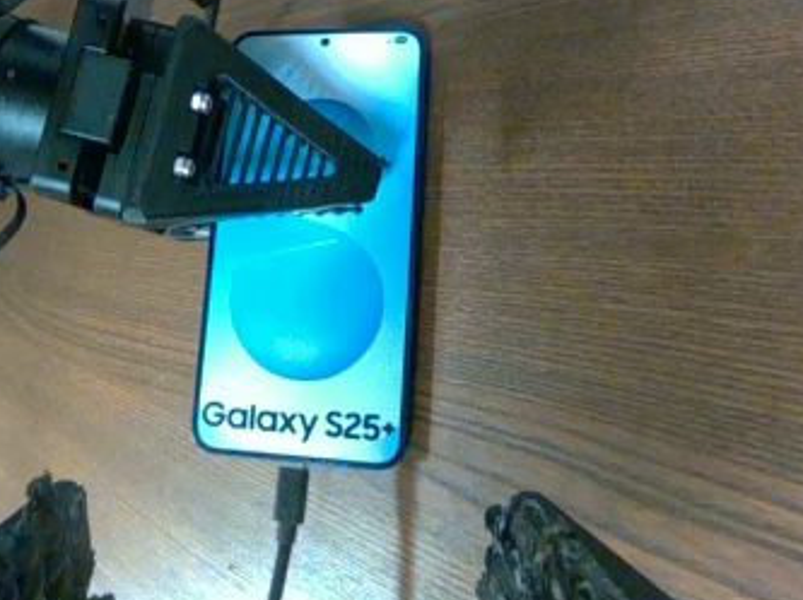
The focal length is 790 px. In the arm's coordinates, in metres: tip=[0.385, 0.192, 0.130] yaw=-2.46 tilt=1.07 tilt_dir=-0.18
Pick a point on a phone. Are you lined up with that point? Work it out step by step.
Phone: at (305, 369)
Where the gripper would land if lowered straight down: (766, 505)
Error right in the image ≈ -0.132 m
Error up in the image ≈ 0.042 m
Image right, in the arm's axes = (cos(yaw), sin(yaw)) = (cos(-2.46), sin(-2.46)) = (-0.777, -0.630)
Image up, in the arm's axes = (-sin(yaw), cos(yaw)) = (0.630, -0.777)
Move = error right × image right + error up × image up = -0.132 × (-0.777, -0.630) + 0.042 × (0.630, -0.777) = (0.129, 0.051) m
Target = tip + move = (0.385, 0.192) + (0.129, 0.051) = (0.514, 0.243) m
Distance to move = √(0.129² + 0.051²) = 0.139 m
Lined up (within 0.02 m)? 0.139 ≥ 0.02, so no
